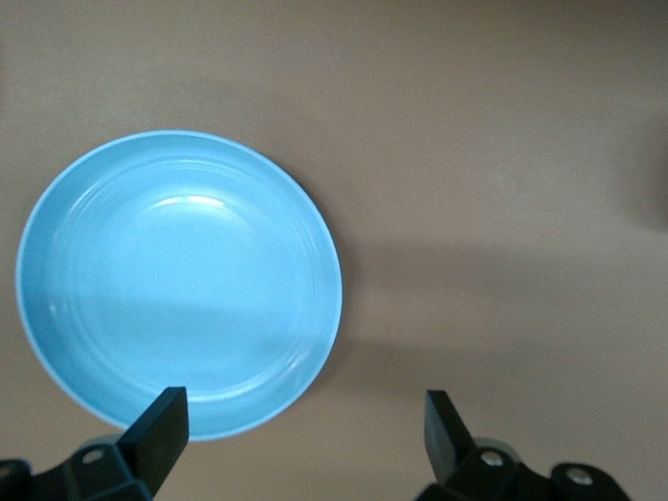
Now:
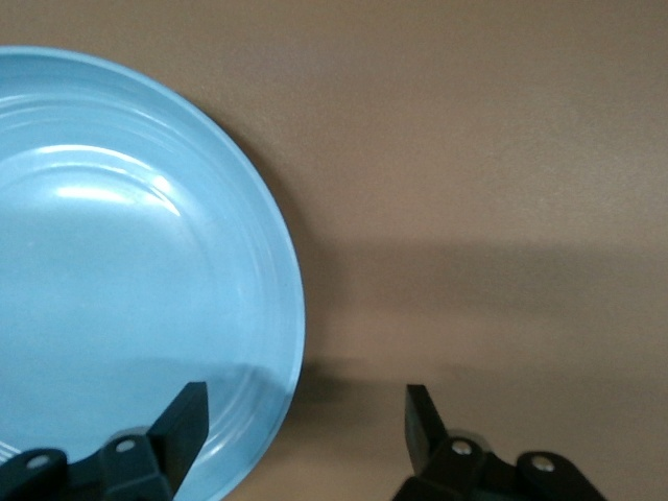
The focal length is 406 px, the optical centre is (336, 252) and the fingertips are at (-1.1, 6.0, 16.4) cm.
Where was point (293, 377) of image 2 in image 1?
[332, 336]
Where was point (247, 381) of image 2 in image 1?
[299, 337]
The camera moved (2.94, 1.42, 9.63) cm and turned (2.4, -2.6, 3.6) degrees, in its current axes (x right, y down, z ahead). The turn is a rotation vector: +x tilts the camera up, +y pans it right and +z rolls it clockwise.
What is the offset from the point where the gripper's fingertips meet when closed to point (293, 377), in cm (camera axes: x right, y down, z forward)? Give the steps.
Match in image 1: (332, 336)
Lens distortion: small
Without the rotation = (332, 336) rotated by (-2.4, 2.6, -3.6) degrees = (356, 353)
Shift in x = 356 - 293 = 63 px
Pixels from centre = 356 - 336 = 20 px
Depth = (focal length * move right - pixels from centre * move ahead) / shift = (406 * 2.94 - 20 * 9.63) / 63 = (1193.64 - 192.6) / 63 = 1001.04 / 63 = 15.9 cm
Right of the camera = (x - centre x) * depth / focal length = (293 - 336) * 15.9 / 406 = -1.7 cm
Down from the camera = (y - centre y) * depth / focal length = (377 - 252) * 15.9 / 406 = 4.9 cm
Offset = (right, down, depth) - fingertips = (-1.7, 4.9, 15.9) - (-1.1, 6.0, 16.4) = (-0.6, -1.1, -0.5) cm
Would closing now pinch that exact spot? maybe
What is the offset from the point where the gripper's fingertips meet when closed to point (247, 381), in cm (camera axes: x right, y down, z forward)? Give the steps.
Match in image 1: (299, 337)
Lens distortion: small
Without the rotation = (299, 337) rotated by (-2.4, 2.6, -3.6) degrees = (323, 356)
Shift in x = 323 - 247 = 76 px
Pixels from centre = 323 - 336 = -13 px
Depth = (focal length * move right - pixels from centre * move ahead) / shift = (406 * 2.94 - (-13) * 9.63) / 76 = (1193.64 - (-125.19)) / 76 = 1318.83 / 76 = 17.4 cm
Right of the camera = (x - centre x) * depth / focal length = (247 - 336) * 17.4 / 406 = -3.8 cm
Down from the camera = (y - centre y) * depth / focal length = (381 - 252) * 17.4 / 406 = 5.5 cm
Offset = (right, down, depth) - fingertips = (-3.8, 5.5, 17.4) - (-1.1, 6.0, 16.4) = (-2.7, -0.5, 1.0) cm
Would closing now pinch that exact spot? maybe
